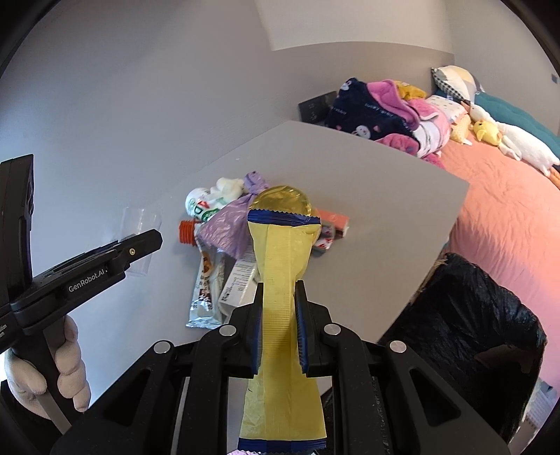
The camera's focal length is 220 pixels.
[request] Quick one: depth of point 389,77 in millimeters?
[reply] roughly 707 mm
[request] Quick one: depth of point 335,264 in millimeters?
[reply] roughly 240 mm
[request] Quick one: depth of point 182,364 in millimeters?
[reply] roughly 62 mm
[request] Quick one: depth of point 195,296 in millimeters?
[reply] roughly 240 mm
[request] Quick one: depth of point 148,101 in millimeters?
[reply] roughly 319 mm
